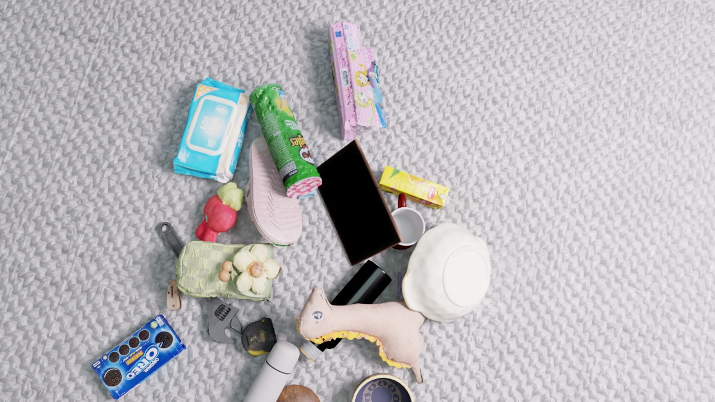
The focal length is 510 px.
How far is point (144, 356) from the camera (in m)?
0.941
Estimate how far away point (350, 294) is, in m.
0.938
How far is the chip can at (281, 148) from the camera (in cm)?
98.2
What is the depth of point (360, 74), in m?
1.002
